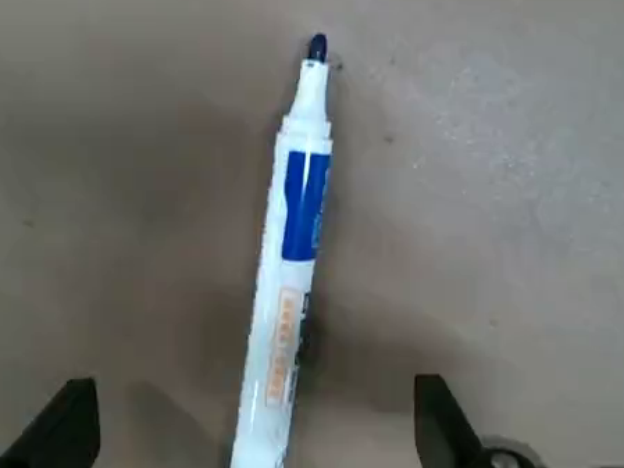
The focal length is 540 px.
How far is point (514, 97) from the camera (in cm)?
14.3
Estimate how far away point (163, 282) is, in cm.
15.5
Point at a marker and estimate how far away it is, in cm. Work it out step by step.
Pixel: (289, 260)
Endpoints: (257, 275), (312, 283)
Size in pixels = √((312 - 257)² + (283 - 275)²) = 56 px
Real size ≈ 1.5 cm
Depth = focal length · real size / size in pixels = 540 · 1.5 / 56 = 14.5 cm
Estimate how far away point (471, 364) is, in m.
0.152
